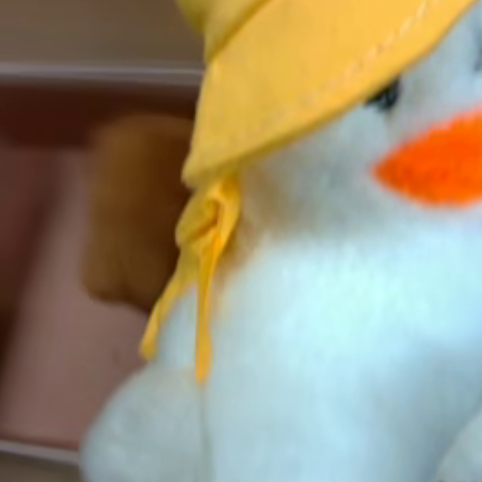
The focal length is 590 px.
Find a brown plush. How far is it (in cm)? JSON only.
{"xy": [139, 194], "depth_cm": 29.6}
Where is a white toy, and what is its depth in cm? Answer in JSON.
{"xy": [345, 409], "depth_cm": 7.2}
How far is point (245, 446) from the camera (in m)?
0.071
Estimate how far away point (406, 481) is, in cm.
7.2
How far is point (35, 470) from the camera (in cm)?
33.2
